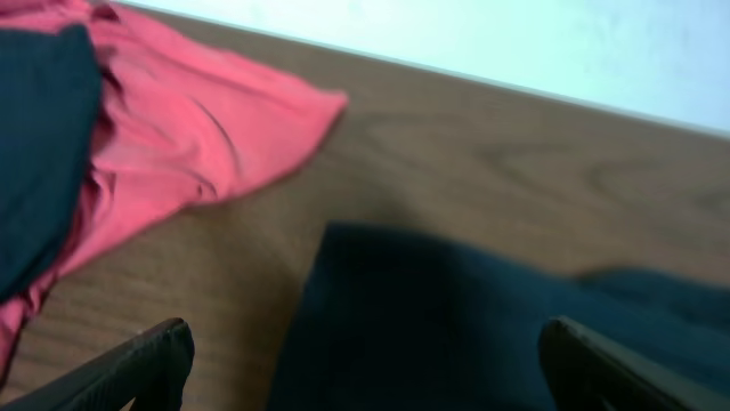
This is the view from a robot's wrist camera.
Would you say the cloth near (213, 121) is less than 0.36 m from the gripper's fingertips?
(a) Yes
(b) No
(a)
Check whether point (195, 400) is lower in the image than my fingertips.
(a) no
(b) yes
(b)
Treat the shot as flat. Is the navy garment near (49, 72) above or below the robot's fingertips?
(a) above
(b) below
(a)
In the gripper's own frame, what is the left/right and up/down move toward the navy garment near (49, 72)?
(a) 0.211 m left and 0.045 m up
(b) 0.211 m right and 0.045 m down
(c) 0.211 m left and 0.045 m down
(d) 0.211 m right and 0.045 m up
(a)
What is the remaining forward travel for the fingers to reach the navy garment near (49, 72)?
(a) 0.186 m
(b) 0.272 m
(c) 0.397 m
(a)
